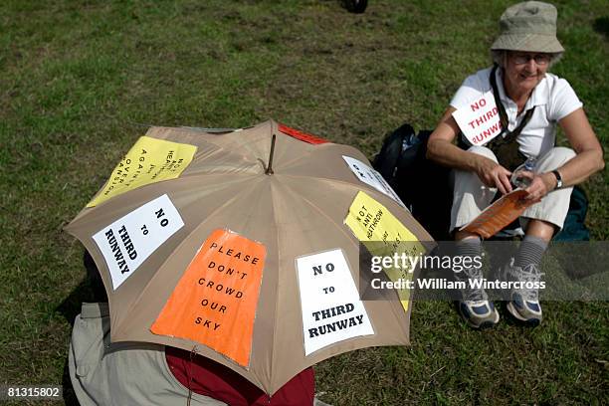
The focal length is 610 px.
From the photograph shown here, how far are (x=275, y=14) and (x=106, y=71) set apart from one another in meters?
1.93

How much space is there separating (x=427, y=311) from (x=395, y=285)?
1.27 meters

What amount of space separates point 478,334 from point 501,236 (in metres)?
0.75

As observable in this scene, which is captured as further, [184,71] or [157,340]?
[184,71]

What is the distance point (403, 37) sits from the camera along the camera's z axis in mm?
5926

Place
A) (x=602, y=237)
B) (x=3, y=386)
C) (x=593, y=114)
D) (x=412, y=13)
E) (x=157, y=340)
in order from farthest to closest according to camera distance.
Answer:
(x=412, y=13) → (x=593, y=114) → (x=602, y=237) → (x=3, y=386) → (x=157, y=340)

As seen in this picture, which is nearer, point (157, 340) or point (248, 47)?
point (157, 340)

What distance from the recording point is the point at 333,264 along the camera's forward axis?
1952 mm

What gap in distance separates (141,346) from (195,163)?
2.15 ft

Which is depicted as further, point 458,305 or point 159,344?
point 458,305

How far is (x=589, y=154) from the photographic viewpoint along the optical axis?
10.3 feet

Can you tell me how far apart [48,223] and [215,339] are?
2315mm

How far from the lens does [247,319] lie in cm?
184

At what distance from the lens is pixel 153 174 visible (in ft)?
7.25

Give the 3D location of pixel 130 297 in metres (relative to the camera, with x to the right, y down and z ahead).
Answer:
(-0.54, 0.29, 1.90)

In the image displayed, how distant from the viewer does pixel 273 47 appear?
5711 mm

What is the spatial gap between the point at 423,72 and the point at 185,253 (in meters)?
3.92

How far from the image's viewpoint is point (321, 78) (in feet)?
17.4

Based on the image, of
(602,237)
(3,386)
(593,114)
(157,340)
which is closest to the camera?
(157,340)

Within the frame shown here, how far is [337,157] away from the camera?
7.77 feet

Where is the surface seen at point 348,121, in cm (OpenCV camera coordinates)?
(34, -63, 475)

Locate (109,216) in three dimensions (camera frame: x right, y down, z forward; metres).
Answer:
(-0.67, 0.05, 2.10)

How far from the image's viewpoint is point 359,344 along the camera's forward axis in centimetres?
191
